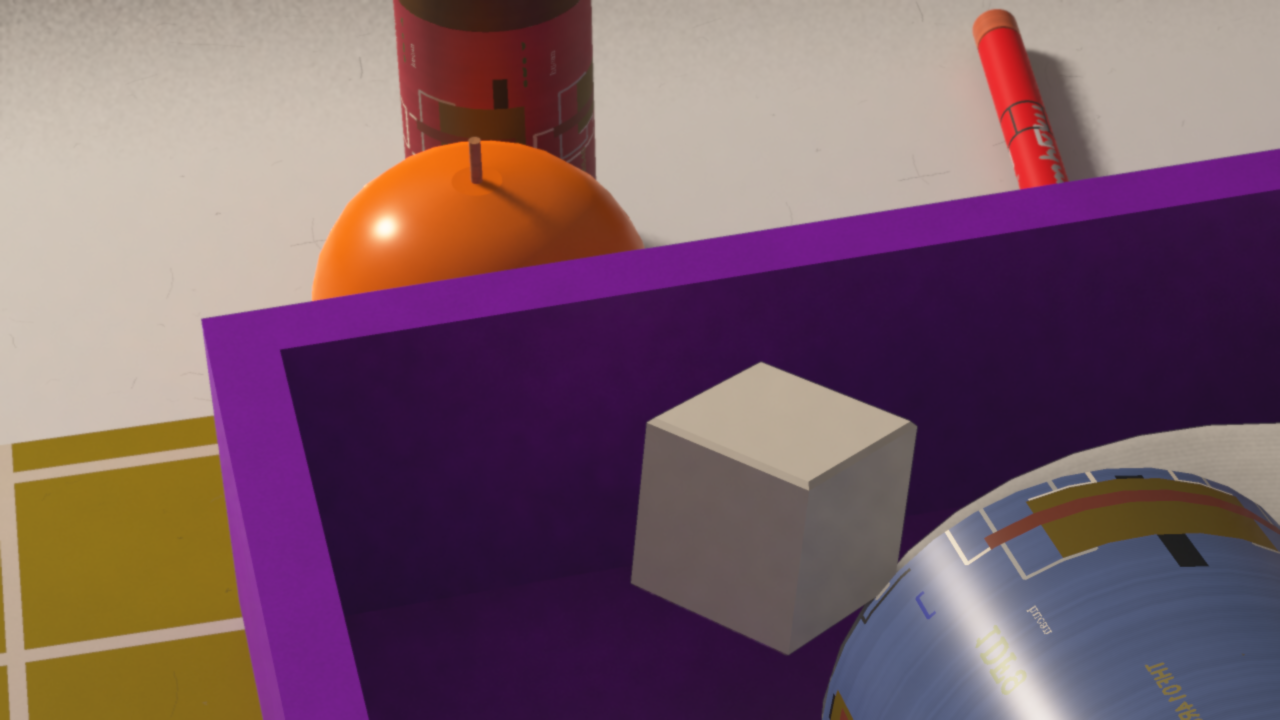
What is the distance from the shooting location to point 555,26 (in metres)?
0.65

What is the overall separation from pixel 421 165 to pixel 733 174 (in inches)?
5.17

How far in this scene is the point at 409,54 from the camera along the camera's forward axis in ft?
2.15

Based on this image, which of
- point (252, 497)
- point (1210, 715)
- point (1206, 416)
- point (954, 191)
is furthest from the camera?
point (954, 191)

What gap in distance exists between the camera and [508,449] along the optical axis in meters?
0.59

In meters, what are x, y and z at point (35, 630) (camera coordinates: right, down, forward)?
(-0.125, 0.056, 0.608)

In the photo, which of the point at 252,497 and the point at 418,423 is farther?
the point at 418,423

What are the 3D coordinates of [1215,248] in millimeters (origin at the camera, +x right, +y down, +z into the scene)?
(118, -23, 601)

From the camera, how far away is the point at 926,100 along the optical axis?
756mm

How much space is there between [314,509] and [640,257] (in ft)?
0.31

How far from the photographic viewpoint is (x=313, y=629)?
50.0 cm

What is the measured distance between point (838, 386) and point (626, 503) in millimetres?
50

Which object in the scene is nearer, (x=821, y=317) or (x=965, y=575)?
(x=965, y=575)

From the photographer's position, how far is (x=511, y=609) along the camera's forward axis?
606mm

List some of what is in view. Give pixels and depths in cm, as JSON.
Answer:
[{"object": "marker", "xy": [1017, 100], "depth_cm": 73.5}]

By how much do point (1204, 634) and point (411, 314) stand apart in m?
0.20

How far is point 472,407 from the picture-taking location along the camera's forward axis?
579 mm

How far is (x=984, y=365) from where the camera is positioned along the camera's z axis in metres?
0.60
